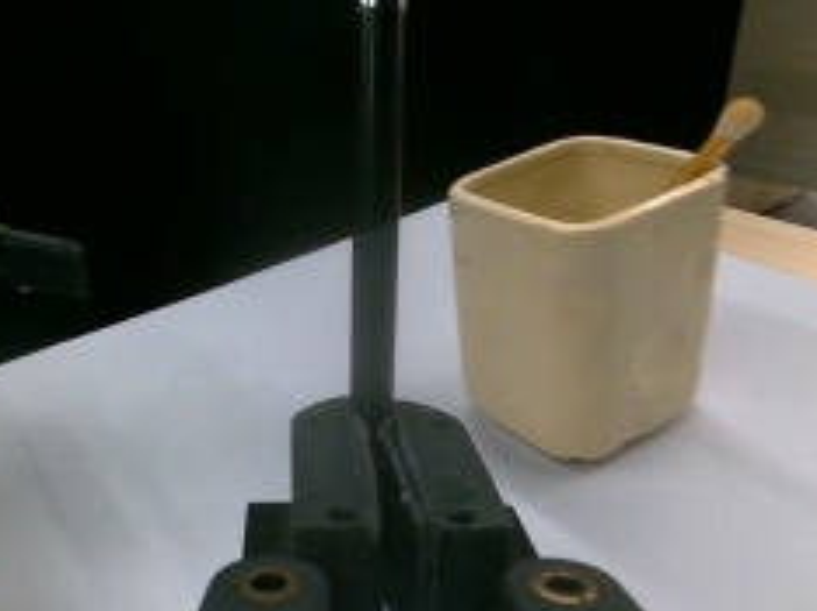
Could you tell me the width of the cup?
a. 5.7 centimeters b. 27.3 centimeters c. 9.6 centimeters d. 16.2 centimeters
c.

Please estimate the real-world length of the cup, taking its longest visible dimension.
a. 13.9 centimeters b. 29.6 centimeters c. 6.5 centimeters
a.

